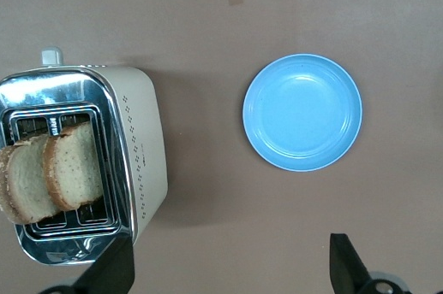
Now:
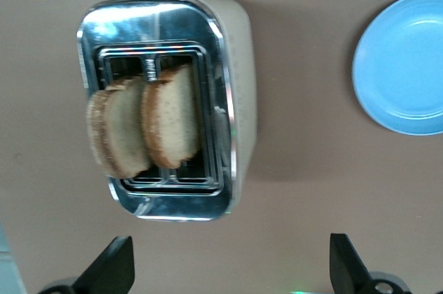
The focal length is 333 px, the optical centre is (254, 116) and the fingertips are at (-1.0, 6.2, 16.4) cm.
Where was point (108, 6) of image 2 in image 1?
[17, 77]
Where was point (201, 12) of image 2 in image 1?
[94, 79]
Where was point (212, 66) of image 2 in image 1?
[104, 120]
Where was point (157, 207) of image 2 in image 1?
[63, 251]
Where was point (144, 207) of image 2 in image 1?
[51, 253]
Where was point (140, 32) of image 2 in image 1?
[43, 97]
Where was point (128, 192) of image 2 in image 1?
[34, 240]
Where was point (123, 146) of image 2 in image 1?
[27, 194]
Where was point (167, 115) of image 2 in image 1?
[66, 163]
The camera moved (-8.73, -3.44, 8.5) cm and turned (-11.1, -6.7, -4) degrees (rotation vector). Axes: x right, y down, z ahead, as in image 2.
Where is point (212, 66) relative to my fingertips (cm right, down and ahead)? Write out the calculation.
In image 1: (104, 120)
Lens distortion: small
Corrected for the turn = (104, 120) rotated by (11.1, 6.7, 4) degrees = (149, 47)
Disparity in x = 149 - 212 = -63 px
Pixels from centre = 149 - 254 = -105 px
Depth = (focal length × move right - pixels from centre × move ahead) / disparity = (333 × (-8.73) - (-105) × 8.5) / (-63) = (-2907.09 - (-892.5)) / (-63) = -2014.59 / (-63) = 32.0 cm
Right of the camera = (x - centre x) × depth / focal length = (212 - 254) × 32.0 / 333 = -4.0 cm
Down from the camera = (y - centre y) × depth / focal length = (66 - 116) × 32.0 / 333 = -4.8 cm
From the fingertips = (right, down, depth) - fingertips = (-4.0, -4.8, 32.0) - (-1.0, 6.2, 16.4) = (-3.0, -11.0, 15.6) cm
Between the fingers? no
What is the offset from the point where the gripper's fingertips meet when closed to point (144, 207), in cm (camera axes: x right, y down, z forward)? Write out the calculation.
In image 1: (51, 253)
Lens distortion: small
Corrected for the turn = (51, 253) rotated by (11.1, 6.7, 4) degrees = (104, 165)
Disparity in y = 165 - 207 = -42 px
Pixels from centre = 165 - 116 = 49 px
Depth = (focal length × move down - pixels from centre × move ahead) / disparity = (333 × (-3.44) - 49 × 8.5) / (-42) = (-1145.52 - 416.5) / (-42) = -1562.02 / (-42) = 37.2 cm
Right of the camera ≈ -12.4 cm
Down from the camera ≈ 10.2 cm
From the fingertips = (right, down, depth) - fingertips = (-12.4, 10.2, 37.2) - (-1.0, 6.2, 16.4) = (-11.4, 4.0, 20.8) cm
Between the fingers? no
